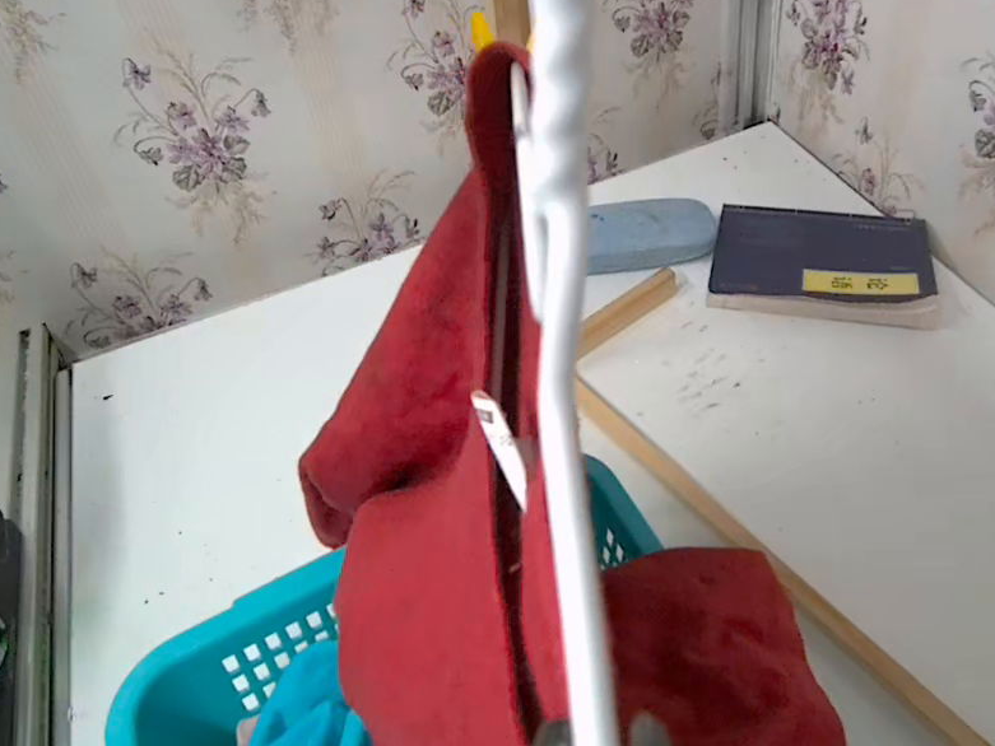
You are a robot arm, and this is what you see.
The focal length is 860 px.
**Question:** How long is the dark book at its longest point?
**Answer:** 18.4cm

**Question:** Give me the range from the camera to the dark book.
**Answer:** 74.9cm

